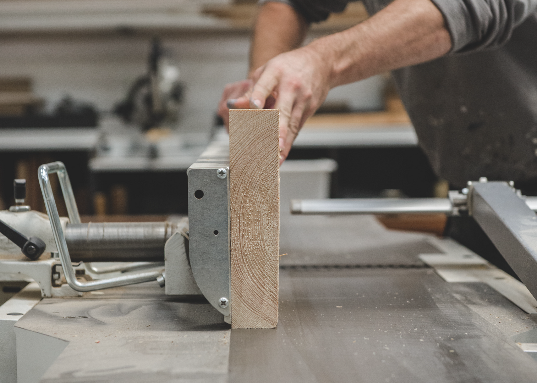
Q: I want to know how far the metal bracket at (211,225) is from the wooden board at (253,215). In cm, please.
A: 3.8 cm
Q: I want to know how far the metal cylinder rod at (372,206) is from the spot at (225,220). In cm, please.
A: 28.0 cm
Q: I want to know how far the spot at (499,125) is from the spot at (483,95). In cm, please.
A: 4.8 cm
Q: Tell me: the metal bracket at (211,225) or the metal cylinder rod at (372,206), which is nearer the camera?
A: the metal bracket
